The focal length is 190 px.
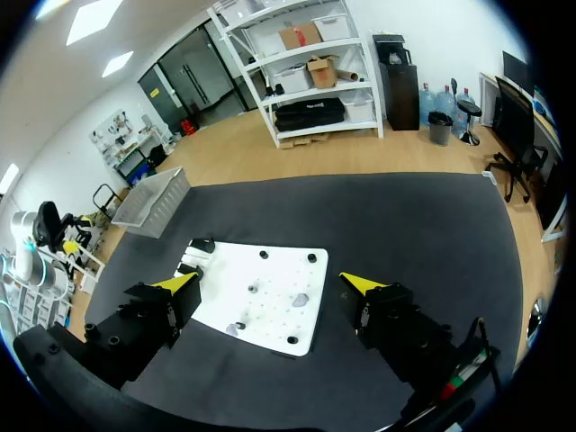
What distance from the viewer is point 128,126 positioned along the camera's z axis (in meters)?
3.05

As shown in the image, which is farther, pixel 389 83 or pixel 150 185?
pixel 389 83

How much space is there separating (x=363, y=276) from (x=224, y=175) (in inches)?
79.76

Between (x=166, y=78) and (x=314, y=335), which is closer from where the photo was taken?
(x=314, y=335)

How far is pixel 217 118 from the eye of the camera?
3783mm

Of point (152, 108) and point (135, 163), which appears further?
point (152, 108)

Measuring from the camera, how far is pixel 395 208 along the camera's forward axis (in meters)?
0.28

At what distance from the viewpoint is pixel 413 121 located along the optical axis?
4.556ft

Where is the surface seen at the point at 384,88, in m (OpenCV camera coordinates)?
(1.123, -1.253, 1.428)

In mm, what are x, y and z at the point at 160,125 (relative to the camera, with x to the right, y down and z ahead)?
(-2941, -2168, 3885)

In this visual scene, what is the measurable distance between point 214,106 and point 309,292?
435.2 centimetres

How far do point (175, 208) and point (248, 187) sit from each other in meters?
0.26

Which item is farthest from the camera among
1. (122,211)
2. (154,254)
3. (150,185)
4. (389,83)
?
(389,83)

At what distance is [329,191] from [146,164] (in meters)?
3.97

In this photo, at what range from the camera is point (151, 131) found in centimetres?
357.8

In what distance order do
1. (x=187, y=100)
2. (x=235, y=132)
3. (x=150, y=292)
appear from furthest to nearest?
(x=187, y=100), (x=235, y=132), (x=150, y=292)

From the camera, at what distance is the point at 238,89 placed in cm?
320.6

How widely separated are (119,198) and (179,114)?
2573mm

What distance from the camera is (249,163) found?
2.04 meters

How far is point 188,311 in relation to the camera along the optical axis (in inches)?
3.50

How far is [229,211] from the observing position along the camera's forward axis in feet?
1.41

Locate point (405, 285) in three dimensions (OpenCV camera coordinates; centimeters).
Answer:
(17.2, 10.1, 19.6)

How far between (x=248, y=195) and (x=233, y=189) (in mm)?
65
